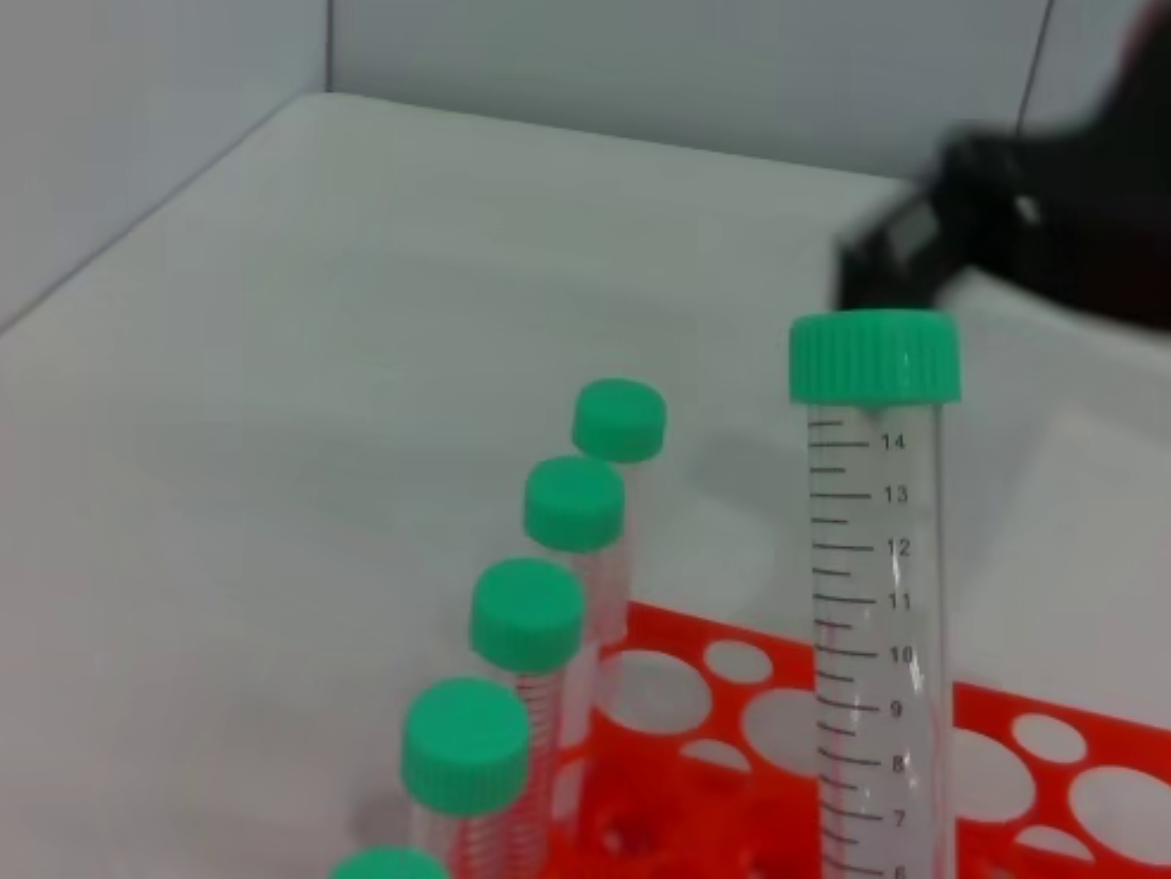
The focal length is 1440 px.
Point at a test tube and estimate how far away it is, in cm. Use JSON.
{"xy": [464, 725], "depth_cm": 23.5}
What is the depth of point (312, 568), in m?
0.441
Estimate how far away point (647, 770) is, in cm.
31.8
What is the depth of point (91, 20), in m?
0.549
